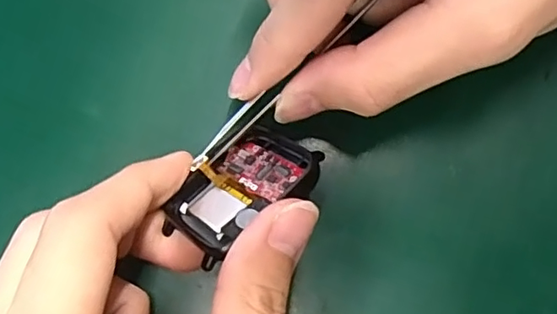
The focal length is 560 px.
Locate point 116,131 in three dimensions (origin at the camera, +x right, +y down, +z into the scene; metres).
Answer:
(-0.055, -0.009, 0.190)

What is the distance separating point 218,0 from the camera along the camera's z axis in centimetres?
20.5

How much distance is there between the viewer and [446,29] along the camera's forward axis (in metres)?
0.15

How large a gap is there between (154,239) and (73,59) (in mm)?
74

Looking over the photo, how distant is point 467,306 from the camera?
0.600 ft

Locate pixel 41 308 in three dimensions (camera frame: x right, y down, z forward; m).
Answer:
(-0.051, 0.033, 0.122)

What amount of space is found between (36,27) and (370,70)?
12.2cm

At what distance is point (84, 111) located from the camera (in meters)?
0.19

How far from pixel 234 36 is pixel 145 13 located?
0.03m

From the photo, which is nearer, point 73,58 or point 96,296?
point 96,296

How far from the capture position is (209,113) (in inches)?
7.58

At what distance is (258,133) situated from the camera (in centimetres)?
18.7

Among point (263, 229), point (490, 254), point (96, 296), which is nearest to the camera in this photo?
point (96, 296)

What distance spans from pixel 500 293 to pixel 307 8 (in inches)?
4.37

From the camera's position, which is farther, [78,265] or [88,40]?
[88,40]

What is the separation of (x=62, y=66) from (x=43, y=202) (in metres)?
0.05

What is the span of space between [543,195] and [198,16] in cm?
13.5

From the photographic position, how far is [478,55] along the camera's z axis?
152mm

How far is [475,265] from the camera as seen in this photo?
186mm

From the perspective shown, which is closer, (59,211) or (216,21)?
(59,211)

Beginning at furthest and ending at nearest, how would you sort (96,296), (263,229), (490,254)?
(490,254)
(263,229)
(96,296)

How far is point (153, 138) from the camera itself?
0.19 m

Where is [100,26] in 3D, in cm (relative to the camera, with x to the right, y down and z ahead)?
(-6.4, -4.7, 20.2)
